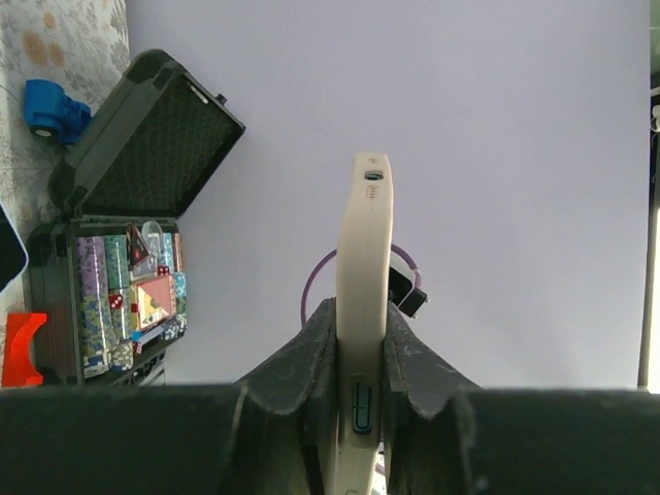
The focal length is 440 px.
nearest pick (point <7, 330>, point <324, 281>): Point <7, 330>
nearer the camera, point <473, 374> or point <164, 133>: Point <164, 133>
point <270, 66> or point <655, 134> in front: Point <270, 66>
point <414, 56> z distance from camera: 80 cm
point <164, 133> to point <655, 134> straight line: 269 cm
